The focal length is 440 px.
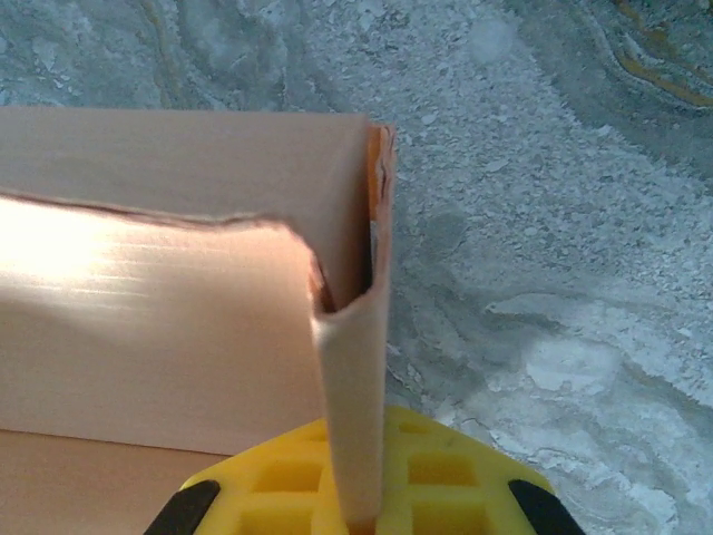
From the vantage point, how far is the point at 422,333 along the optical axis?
0.408 ft

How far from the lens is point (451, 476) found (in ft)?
0.230

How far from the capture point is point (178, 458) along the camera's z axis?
12.5 centimetres

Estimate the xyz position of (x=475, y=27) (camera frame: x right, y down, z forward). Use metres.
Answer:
(0.033, -0.067, 0.120)

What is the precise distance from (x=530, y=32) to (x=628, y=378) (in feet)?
0.322

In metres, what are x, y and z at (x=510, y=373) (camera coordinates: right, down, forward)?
(0.043, 0.030, 0.121)

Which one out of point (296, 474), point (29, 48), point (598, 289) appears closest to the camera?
point (296, 474)

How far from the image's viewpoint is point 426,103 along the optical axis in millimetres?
122

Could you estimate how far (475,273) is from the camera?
122mm

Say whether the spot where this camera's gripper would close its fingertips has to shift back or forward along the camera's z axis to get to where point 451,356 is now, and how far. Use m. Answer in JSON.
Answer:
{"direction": "forward", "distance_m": 0.030}

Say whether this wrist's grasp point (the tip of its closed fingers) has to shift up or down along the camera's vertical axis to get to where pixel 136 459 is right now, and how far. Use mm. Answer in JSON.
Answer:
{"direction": "down", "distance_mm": 20}

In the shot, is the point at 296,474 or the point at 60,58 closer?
the point at 296,474

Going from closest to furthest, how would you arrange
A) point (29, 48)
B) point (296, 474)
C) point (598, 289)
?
point (296, 474)
point (598, 289)
point (29, 48)

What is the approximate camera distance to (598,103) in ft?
0.382

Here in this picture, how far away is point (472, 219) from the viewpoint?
12.2 centimetres

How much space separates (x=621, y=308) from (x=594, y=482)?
0.160 feet

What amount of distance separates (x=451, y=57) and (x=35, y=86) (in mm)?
131

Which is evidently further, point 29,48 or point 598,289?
point 29,48

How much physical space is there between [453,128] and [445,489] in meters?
0.094

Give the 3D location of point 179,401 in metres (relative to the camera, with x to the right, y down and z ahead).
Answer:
(-0.047, 0.035, 0.114)

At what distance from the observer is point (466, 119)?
0.121 meters

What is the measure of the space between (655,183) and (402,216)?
68 millimetres

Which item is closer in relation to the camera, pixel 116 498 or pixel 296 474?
pixel 296 474

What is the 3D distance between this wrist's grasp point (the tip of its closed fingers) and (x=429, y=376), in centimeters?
3.7

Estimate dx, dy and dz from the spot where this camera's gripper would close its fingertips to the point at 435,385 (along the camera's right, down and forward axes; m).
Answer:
(0.021, -0.002, 0.031)

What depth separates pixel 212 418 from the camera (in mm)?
116

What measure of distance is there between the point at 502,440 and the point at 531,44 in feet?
0.363
